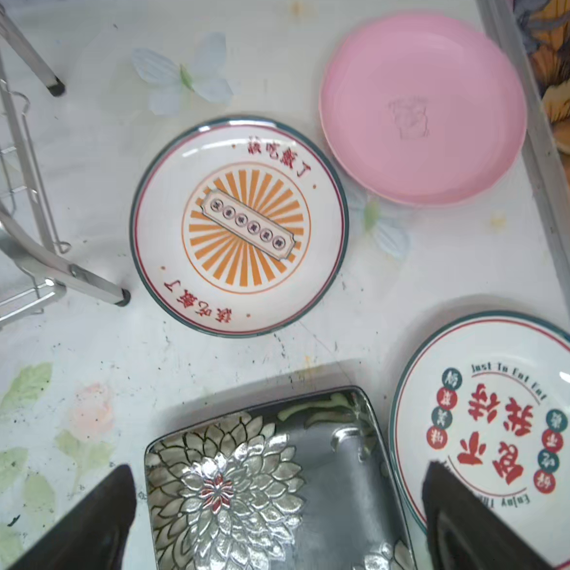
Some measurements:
### Is a left pan the correct fix for the red-lettered plate at [513, 422] being off-centre?
(a) yes (b) no
b

### Sliding the pink plate at [423, 105] straight sideways out of the frame, which way is the shorter trip, left or right?
(a) right (b) left
a

### Bucketing x into two bins where bin 0 is the right half, which does the pink plate at [423, 105] fall in, column 1 or column 0?
(a) column 0 (b) column 1
a

### Panning which way, right or left, would bring the red-lettered plate at [513, 422] through the centre of the view before it exits?
(a) right (b) left
a

